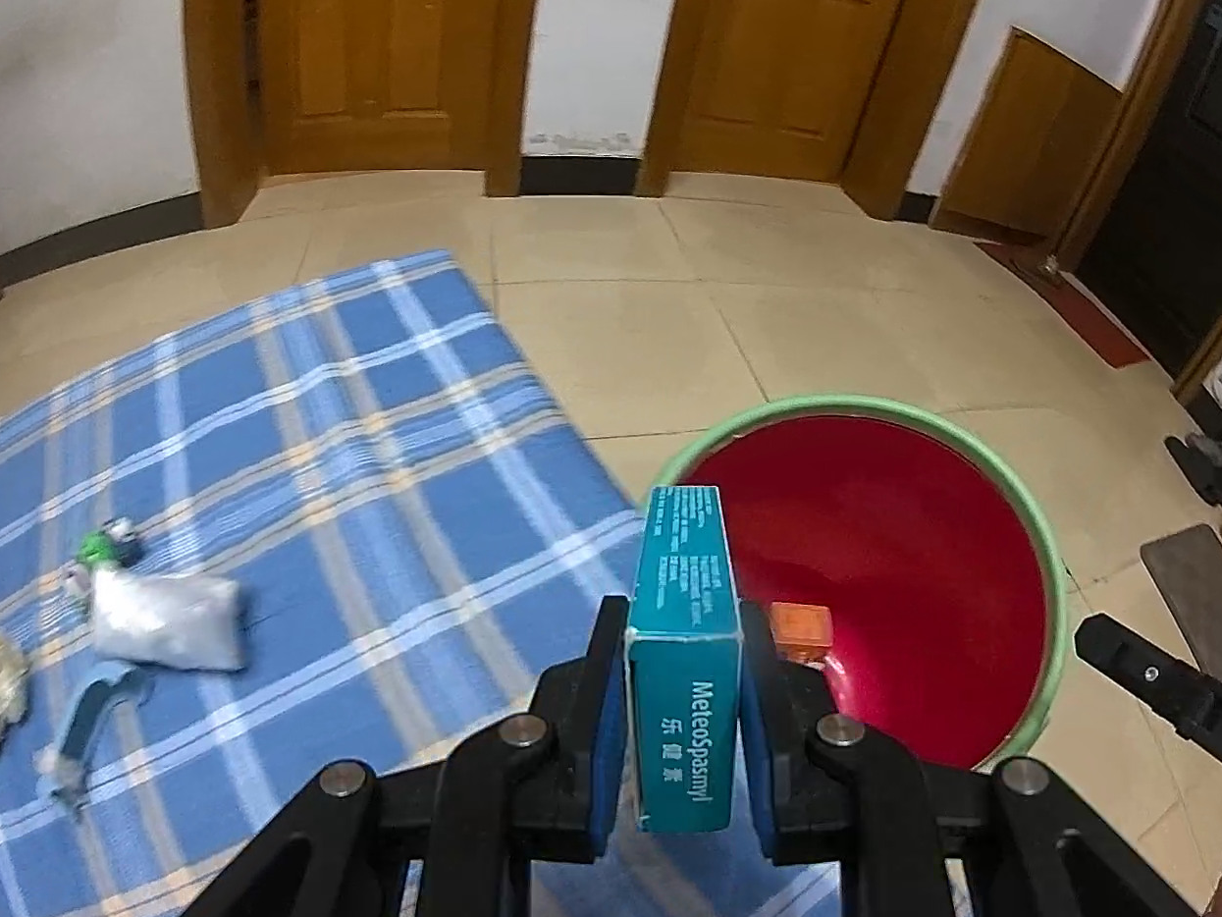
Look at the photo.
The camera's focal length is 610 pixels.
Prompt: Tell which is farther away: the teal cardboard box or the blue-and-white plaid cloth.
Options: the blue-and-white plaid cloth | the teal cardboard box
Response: the blue-and-white plaid cloth

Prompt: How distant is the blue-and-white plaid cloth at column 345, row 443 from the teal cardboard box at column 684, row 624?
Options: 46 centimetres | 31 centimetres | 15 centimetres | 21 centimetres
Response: 21 centimetres

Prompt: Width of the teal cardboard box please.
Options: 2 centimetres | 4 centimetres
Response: 2 centimetres

